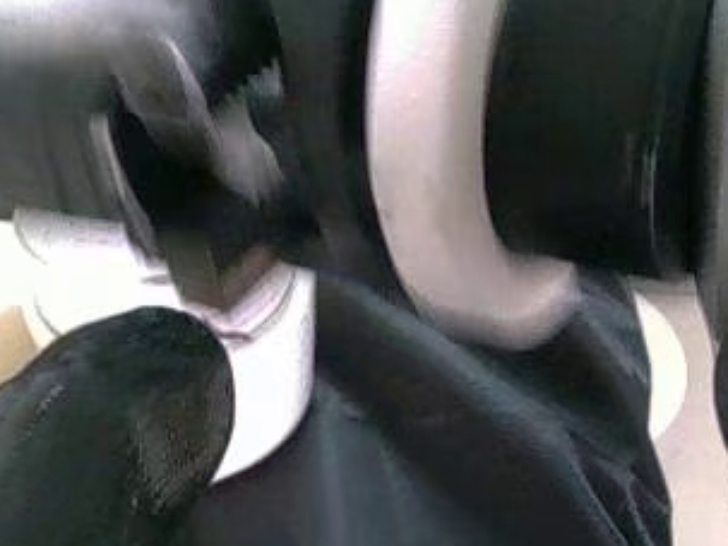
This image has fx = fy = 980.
Quick one: depth of the spot at (x=20, y=503)?
approximately 6.4cm
Give me the range from the camera to the spot at (x=118, y=198).
approximately 10.0cm
So how far is the spot at (x=56, y=374) from the spot at (x=118, y=198)?
approximately 2.4cm
What is the direct line distance between the spot at (x=503, y=27) and the spot at (x=159, y=388)?
approximately 4.5cm
Say the depth of the spot at (x=56, y=374).
approximately 8.1cm
How far into the scene is the spot at (x=159, y=388), counting from the camera?
approximately 8.4cm
